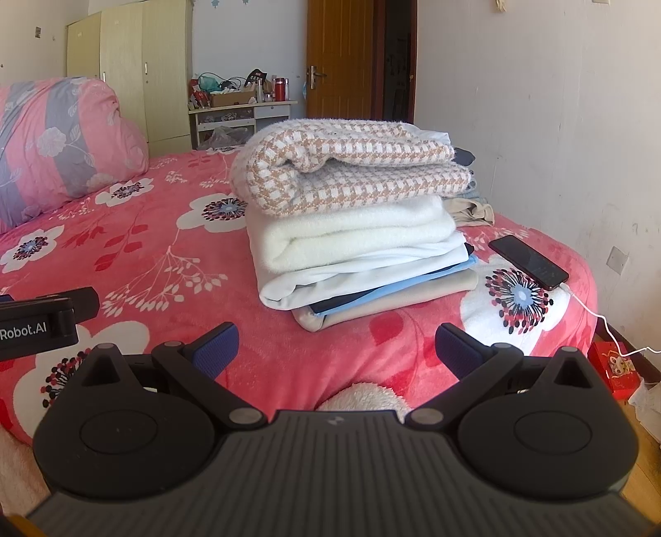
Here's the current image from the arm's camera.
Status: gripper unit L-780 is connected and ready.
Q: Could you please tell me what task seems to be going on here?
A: It looks like clothes are being folded and stacked into a pile.
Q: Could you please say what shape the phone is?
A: The phone is a flat rectangle.
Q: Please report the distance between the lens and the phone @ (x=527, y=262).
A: 50 cm
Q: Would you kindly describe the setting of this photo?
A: It is a bedroom, with a bed covered in a pink floral bedspread.
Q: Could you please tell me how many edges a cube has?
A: Twelve edges
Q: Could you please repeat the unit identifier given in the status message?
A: The unit identifier is L-780.
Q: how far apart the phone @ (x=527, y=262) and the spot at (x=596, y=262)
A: 97 cm
